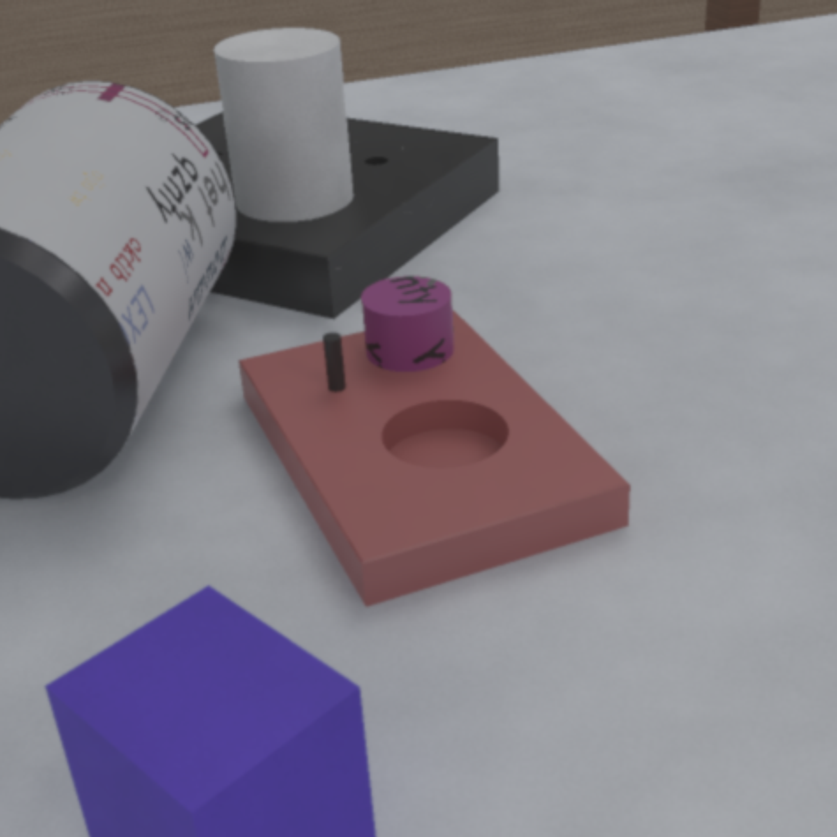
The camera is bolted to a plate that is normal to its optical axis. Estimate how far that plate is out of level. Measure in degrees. 58
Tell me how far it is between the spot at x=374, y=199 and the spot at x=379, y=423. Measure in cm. 13
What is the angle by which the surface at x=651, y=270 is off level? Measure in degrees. 0
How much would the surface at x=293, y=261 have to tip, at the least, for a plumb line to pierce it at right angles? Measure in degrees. 90
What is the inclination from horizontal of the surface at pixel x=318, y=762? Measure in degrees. 90
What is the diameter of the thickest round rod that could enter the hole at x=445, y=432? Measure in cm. 3
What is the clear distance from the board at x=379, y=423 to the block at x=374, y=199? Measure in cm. 3
